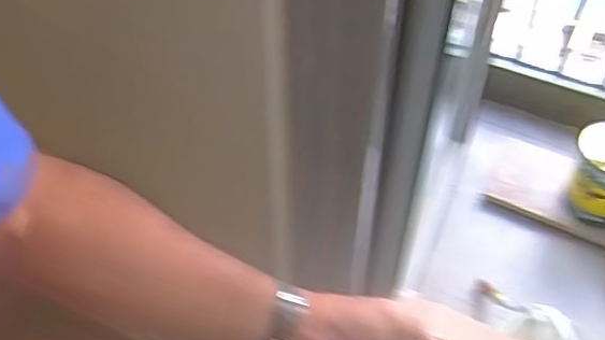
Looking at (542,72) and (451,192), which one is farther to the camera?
(542,72)

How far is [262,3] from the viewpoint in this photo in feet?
1.731

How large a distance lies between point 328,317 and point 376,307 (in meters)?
0.041

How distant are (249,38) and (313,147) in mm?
280

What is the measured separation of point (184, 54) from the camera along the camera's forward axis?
1.972ft

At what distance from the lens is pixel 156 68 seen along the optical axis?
2.034 feet

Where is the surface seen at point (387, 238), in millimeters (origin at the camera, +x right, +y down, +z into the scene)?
(167, 134, 1252)

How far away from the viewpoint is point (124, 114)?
66.7cm

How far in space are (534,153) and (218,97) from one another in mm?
1221

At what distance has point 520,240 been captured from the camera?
153.6 centimetres

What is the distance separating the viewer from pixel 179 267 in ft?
1.328

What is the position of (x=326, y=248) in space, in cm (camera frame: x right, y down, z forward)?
(3.3, 10.8, 88.3)

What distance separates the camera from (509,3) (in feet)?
5.822

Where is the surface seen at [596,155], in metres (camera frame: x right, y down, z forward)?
(0.662, -0.033, 1.420)

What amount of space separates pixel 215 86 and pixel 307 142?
0.222m

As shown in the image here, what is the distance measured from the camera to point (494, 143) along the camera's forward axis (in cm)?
165.1

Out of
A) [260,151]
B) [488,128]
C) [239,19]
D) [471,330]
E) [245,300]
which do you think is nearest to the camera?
[245,300]

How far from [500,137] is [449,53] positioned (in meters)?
0.288

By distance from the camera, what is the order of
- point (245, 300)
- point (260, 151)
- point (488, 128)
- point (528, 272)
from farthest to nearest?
point (488, 128), point (528, 272), point (260, 151), point (245, 300)

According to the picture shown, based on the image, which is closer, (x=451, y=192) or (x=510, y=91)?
(x=451, y=192)

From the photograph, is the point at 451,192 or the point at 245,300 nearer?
the point at 245,300

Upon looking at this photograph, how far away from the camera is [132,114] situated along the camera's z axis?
665mm

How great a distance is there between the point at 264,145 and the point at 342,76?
0.138m
